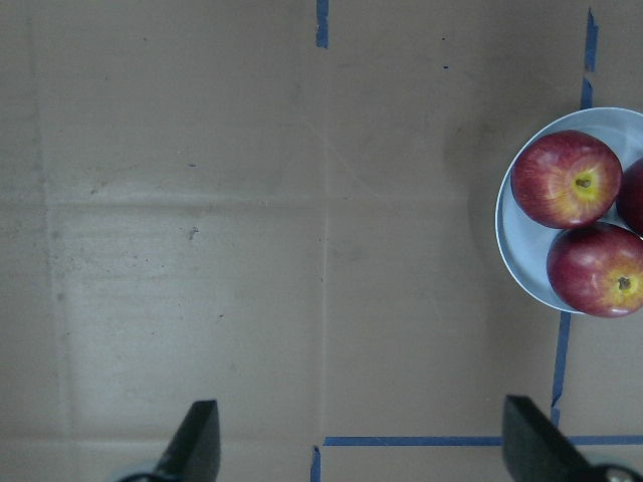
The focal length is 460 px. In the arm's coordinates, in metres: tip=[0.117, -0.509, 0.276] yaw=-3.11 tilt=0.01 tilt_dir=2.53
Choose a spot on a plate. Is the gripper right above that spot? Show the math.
Plate: pixel (525, 240)
Going straight down, the gripper lands at: (335, 274)
Error right in the image ≈ 0.173 m
Error up in the image ≈ 0.029 m
Image right, in the arm's axes = (cos(yaw), sin(yaw)) = (cos(-3.11), sin(-3.11)) = (-1.000, -0.032)
Image up, in the arm's axes = (-sin(yaw), cos(yaw)) = (0.032, -1.000)
Move = error right × image right + error up × image up = 0.173 × (-1.000, -0.032) + 0.029 × (0.032, -1.000) = (-0.172, -0.035) m
New position = tip + move = (0.117, -0.509) + (-0.172, -0.035) = (-0.055, -0.544) m
Length of the move = √((-0.172)² + (-0.035)²) = 0.176 m
Lined up (within 0.02 m)? 0.176 ≥ 0.02, so no
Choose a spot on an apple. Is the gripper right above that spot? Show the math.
Apple: pixel (566, 176)
Going straight down, the gripper lands at: (335, 274)
Error right in the image ≈ 0.175 m
Error up in the image ≈ 0.085 m
Image right, in the arm's axes = (cos(yaw), sin(yaw)) = (cos(-3.11), sin(-3.11)) = (-1.000, -0.032)
Image up, in the arm's axes = (-sin(yaw), cos(yaw)) = (0.032, -1.000)
Move = error right × image right + error up × image up = 0.175 × (-1.000, -0.032) + 0.085 × (0.032, -1.000) = (-0.172, -0.091) m
New position = tip + move = (0.117, -0.509) + (-0.172, -0.091) = (-0.055, -0.600) m
Length of the move = √((-0.172)² + (-0.091)²) = 0.195 m
Lined up (within 0.02 m)? 0.195 ≥ 0.02, so no
